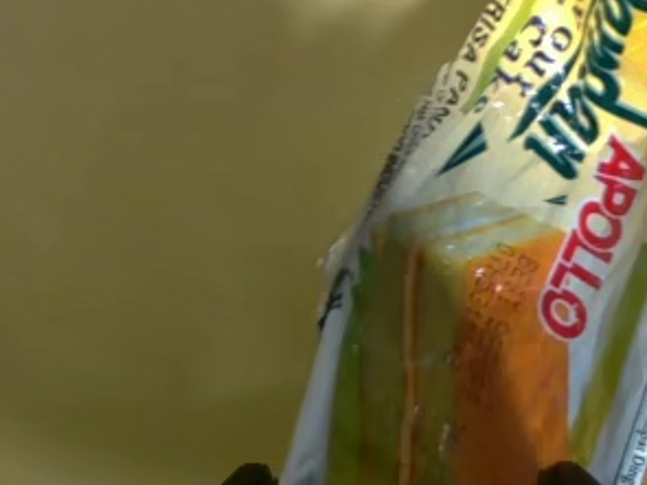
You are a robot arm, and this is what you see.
Question: Determine whether the spot at pixel column 290, row 297 is positioned farther from the camera than the spot at pixel column 538, row 341. Yes or no?
Answer: Yes.

Question: Say the depth of the spot at pixel column 628, row 174. Use inches.
Answer: Roughly 3.9 in.

Question: For this image, determine the depth of the spot at pixel column 159, row 314. Use inches.
Answer: Roughly 4.5 in.

Question: How far away from the viewer does the spot at pixel column 588, row 154 sit in inches?
Answer: Roughly 3.9 in.

Question: Give me the depth of the spot at pixel column 314, row 9. Use inches.
Answer: Roughly 4.5 in.

